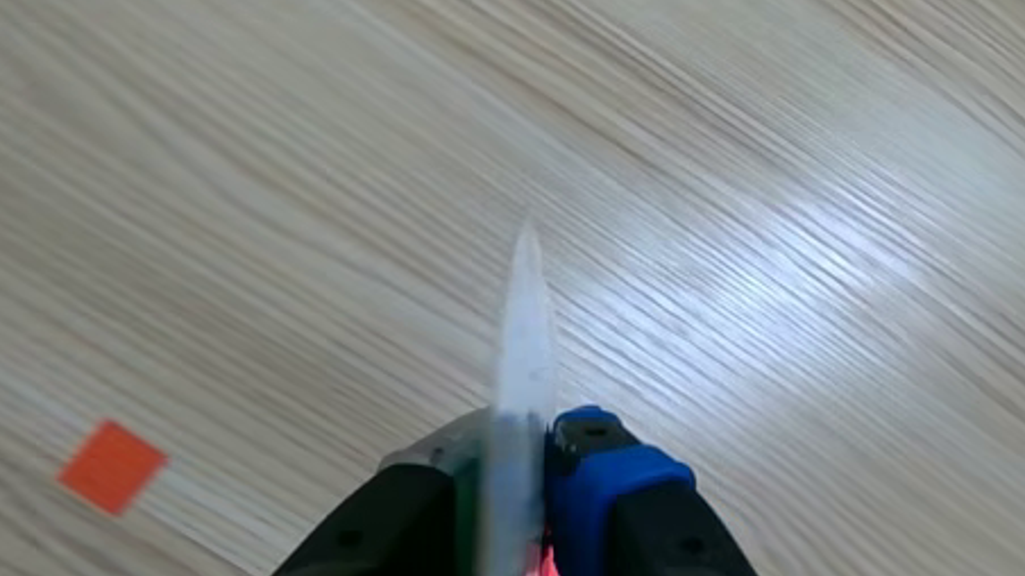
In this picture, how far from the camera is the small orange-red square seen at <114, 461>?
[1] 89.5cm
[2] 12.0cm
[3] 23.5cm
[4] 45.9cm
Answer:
3
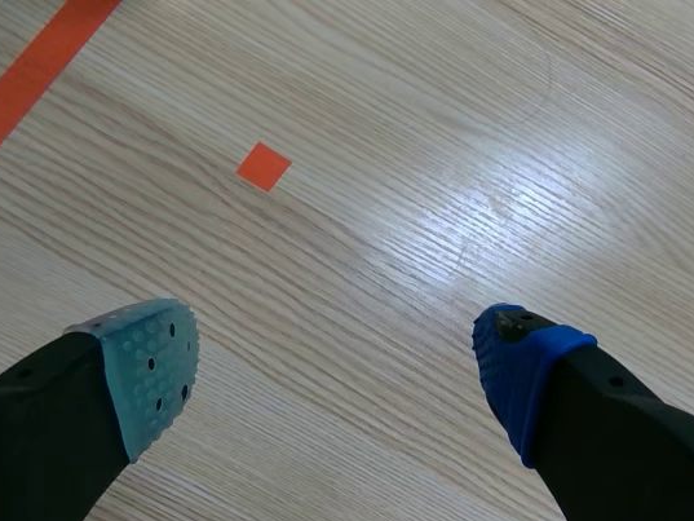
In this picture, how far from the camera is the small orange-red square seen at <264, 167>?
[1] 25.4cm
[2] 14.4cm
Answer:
1
